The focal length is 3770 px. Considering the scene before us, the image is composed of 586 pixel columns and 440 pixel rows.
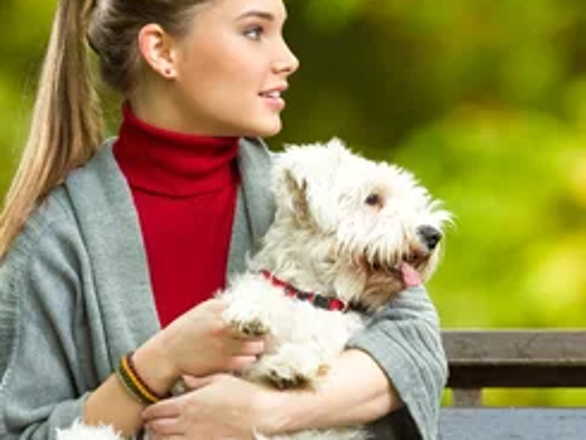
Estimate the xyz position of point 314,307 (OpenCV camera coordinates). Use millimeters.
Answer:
(40, 163, 7063)

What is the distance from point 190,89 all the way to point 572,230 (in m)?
15.9

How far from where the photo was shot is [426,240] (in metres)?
6.91

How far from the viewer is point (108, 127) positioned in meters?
8.08

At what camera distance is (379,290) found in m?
7.19

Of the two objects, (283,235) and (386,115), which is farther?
(386,115)

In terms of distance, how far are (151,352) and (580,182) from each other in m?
15.5

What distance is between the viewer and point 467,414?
818cm

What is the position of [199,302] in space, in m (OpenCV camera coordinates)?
(-0.18, 0.16, 7.36)

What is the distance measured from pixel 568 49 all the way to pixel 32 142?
1760 cm

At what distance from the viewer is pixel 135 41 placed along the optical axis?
752 cm

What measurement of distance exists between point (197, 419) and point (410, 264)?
54 centimetres

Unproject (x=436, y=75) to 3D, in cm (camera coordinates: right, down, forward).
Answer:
(98, -99, 2583)

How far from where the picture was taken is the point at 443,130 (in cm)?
2402

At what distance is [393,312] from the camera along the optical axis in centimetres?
716

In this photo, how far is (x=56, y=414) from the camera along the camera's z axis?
689cm

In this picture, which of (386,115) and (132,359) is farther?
(386,115)

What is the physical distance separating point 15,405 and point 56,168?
64 centimetres

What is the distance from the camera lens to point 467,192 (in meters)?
23.1

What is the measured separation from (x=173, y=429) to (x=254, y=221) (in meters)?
0.73

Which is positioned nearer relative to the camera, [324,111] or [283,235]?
[283,235]
